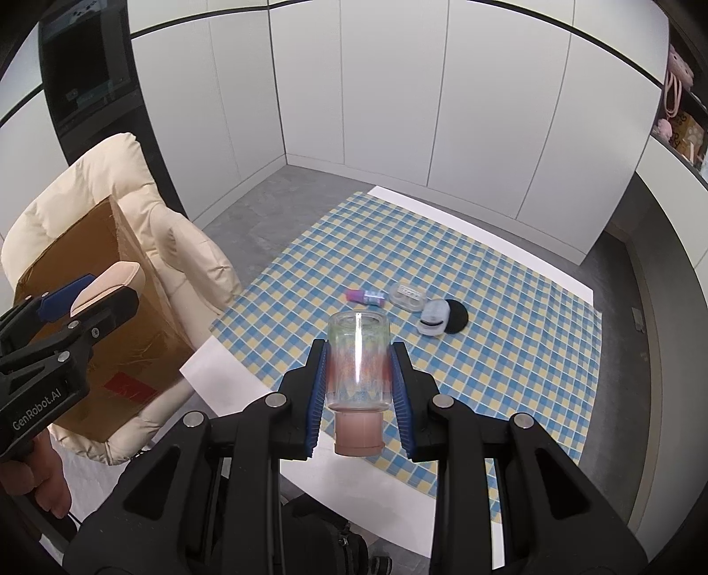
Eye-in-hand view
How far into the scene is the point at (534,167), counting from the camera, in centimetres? 89.9 centimetres
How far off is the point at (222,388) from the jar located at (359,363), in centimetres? 30.5 centimetres
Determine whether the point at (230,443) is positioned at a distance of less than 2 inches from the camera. no
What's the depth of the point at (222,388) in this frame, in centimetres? 31.8 centimetres
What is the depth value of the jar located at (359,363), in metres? 0.103 metres
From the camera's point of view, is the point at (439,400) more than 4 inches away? no
